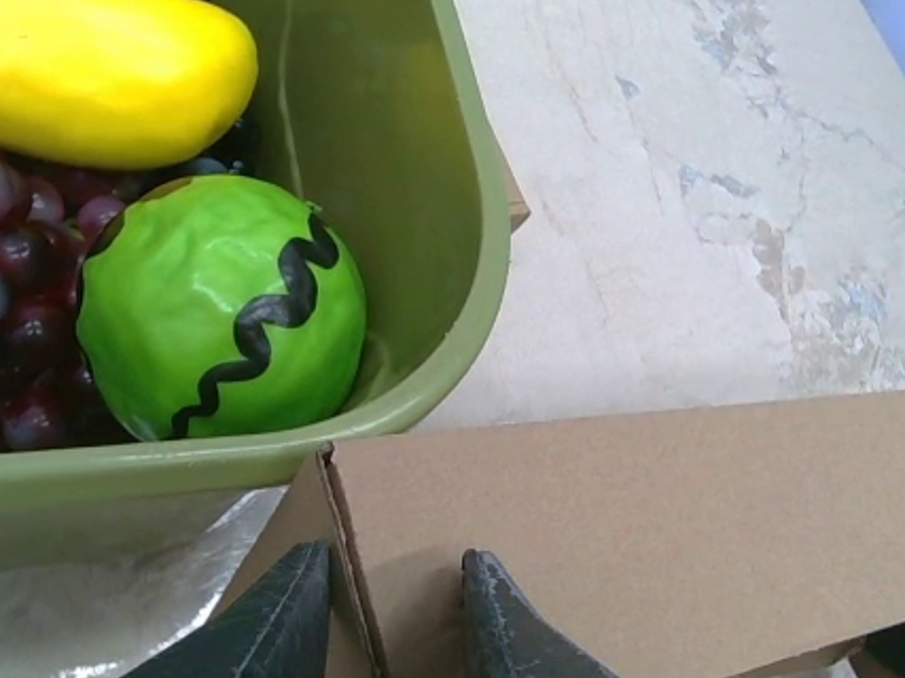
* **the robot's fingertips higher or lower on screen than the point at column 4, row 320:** lower
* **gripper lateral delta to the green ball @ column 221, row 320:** left 2 inches
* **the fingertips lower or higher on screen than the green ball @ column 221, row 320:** lower
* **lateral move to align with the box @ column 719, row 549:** right 3 inches
